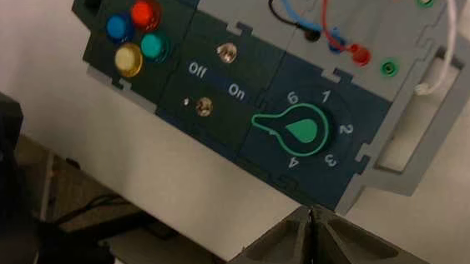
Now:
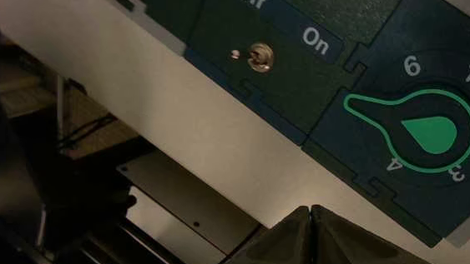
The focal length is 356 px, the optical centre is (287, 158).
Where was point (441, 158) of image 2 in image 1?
[311, 145]
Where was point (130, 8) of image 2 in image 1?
[121, 88]
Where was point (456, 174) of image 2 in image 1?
[330, 161]
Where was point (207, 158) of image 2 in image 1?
[176, 206]
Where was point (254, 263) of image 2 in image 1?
on the gripper
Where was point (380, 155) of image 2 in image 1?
[282, 157]
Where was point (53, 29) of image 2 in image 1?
[59, 121]
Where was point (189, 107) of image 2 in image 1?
[161, 166]
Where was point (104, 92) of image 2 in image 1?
[95, 164]
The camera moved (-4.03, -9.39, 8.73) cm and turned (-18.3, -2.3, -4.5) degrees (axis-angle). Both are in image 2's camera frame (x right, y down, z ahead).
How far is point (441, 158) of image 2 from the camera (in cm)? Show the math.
Match in image 1: (311, 145)
Lens distortion: small
Corrected for the turn = (311, 145) rotated by (18.3, 2.3, 4.5) degrees = (333, 28)
Disparity in y = 28 - 158 = -130 px
Pixels from centre = 28 - 158 = -130 px
Depth = (focal length × move down - pixels from centre × move ahead) / disparity = (356 × (-9.39) - (-130) × 8.73) / (-130) = (-3342.84 - (-1134.9)) / (-130) = -2207.94 / (-130) = 17.0 cm
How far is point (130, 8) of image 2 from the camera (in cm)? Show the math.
Match in image 1: (121, 88)
Lens distortion: small
Corrected for the turn = (121, 88) rotated by (18.3, 2.3, 4.5) degrees = (129, -55)
Disparity in y = -55 - 8 = -63 px
Pixels from centre = -55 - 158 = -213 px
Depth = (focal length × move down - pixels from centre × move ahead) / disparity = (356 × (-9.39) - (-213) × 8.73) / (-63) = (-3342.84 - (-1859.49)) / (-63) = -1483.35 / (-63) = 23.5 cm
